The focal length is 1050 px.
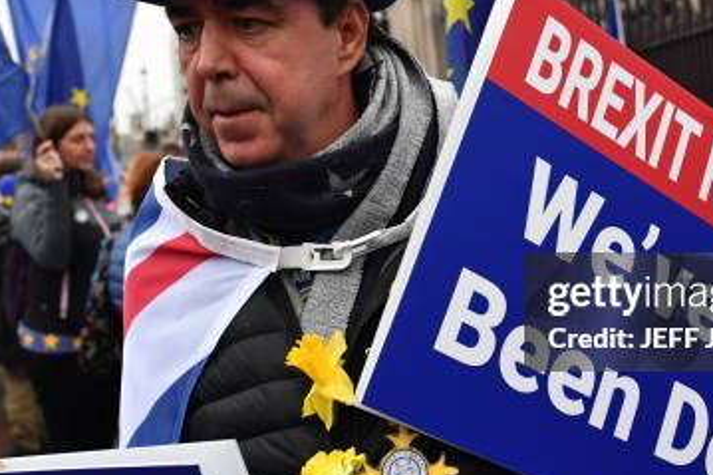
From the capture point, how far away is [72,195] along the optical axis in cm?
483

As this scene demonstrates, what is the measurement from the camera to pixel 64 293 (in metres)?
4.82

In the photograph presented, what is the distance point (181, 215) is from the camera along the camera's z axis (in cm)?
177

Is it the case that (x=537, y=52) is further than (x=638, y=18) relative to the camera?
No

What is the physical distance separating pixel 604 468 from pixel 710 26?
5.35 meters

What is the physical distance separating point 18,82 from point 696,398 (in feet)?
13.6

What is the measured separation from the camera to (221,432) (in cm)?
163

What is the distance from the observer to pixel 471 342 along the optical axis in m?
1.38

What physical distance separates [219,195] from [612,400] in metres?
0.68

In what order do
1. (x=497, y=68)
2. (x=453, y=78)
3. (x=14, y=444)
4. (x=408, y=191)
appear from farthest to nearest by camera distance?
(x=14, y=444)
(x=453, y=78)
(x=408, y=191)
(x=497, y=68)

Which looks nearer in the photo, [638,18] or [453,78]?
[453,78]

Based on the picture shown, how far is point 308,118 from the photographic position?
1.65 metres

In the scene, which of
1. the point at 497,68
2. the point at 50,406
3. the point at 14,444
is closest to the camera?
the point at 497,68

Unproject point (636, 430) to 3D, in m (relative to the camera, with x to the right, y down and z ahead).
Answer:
(0.38, 0.26, 1.43)

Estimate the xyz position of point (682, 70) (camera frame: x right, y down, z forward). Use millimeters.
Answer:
(2149, -1099, 6796)

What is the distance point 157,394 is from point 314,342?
32 cm

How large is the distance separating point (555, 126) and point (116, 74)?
621 centimetres

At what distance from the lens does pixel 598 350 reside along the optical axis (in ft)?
4.71

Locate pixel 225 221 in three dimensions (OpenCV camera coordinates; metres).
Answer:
(-0.22, -0.03, 1.77)

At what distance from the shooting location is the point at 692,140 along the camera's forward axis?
5.03ft

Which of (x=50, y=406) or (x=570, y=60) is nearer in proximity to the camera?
(x=570, y=60)

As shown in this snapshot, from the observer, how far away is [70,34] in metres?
6.23

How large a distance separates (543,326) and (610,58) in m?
0.41
